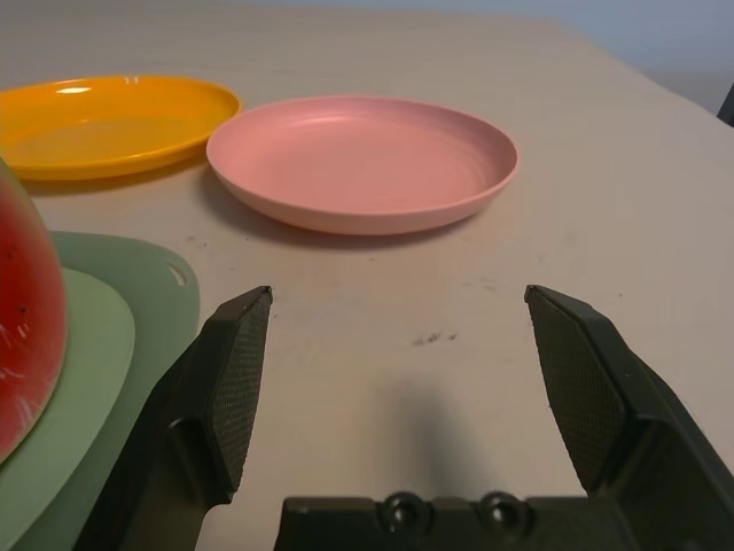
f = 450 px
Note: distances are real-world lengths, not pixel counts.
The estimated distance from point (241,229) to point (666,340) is 21.2 centimeters.
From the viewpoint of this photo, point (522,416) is 15.9 centimeters away.
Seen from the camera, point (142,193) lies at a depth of 28.1 centimeters.
